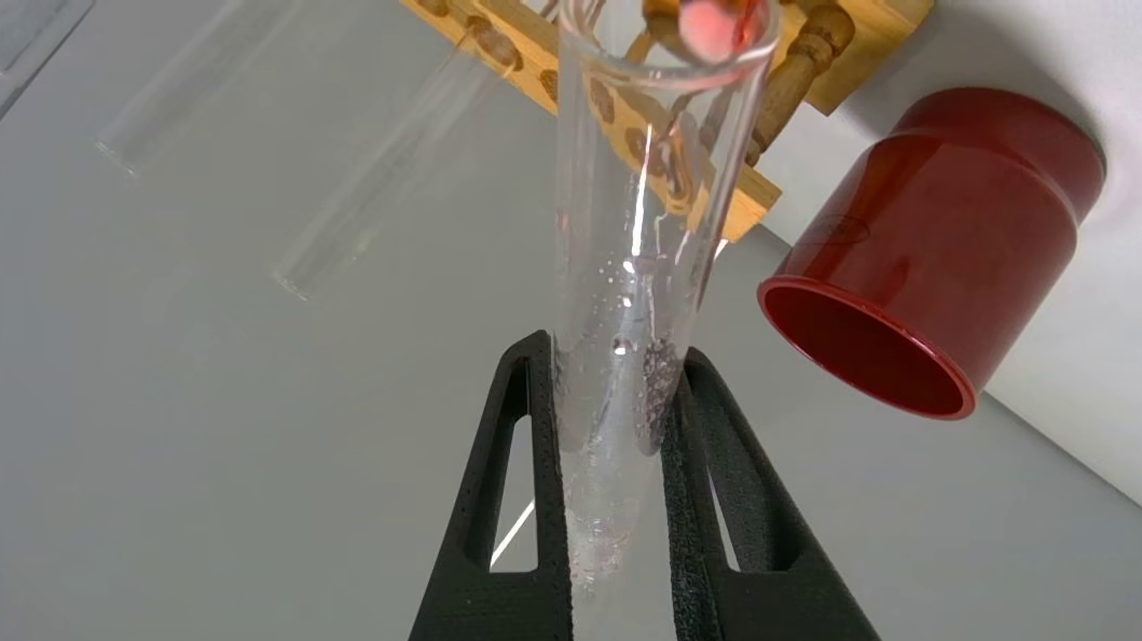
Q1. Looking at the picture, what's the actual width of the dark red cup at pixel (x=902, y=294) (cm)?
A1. 7.3 centimeters.

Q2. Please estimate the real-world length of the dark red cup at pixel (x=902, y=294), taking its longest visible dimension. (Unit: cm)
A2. 11.2 centimeters.

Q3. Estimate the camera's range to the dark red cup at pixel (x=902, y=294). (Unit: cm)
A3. 20.8 centimeters.

